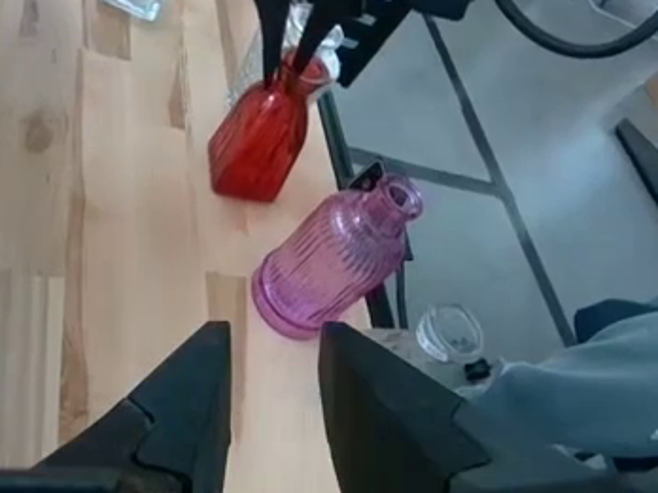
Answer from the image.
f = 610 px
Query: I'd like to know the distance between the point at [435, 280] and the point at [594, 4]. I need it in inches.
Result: 128.1in
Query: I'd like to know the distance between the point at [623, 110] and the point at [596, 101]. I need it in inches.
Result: 8.7in
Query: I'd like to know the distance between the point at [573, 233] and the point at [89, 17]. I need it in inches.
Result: 94.3in
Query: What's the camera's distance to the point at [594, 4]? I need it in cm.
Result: 435.5cm
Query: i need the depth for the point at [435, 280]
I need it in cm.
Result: 196.7cm
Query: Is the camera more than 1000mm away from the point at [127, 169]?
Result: nope
